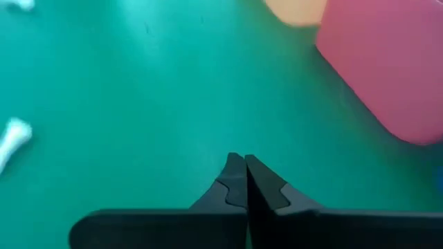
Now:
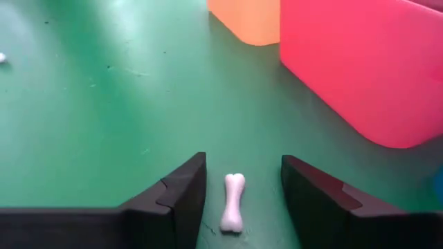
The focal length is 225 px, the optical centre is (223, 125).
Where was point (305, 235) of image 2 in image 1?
on the gripper
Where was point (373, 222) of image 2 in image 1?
on the gripper
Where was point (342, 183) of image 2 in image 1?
on the gripper
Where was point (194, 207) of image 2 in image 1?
on the gripper
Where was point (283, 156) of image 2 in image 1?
on the gripper
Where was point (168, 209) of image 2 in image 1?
on the gripper
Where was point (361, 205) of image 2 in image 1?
on the gripper
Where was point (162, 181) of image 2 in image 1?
on the gripper
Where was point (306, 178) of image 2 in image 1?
on the gripper
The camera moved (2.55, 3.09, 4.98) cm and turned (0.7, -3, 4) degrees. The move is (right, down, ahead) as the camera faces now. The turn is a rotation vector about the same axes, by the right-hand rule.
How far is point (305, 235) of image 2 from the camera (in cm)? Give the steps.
Same point in image 1: it moves with the camera, so can't triangulate
Estimated depth ≈ 8.0 cm
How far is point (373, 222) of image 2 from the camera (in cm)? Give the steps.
Same point in image 1: it moves with the camera, so can't triangulate
Estimated depth ≈ 4.8 cm
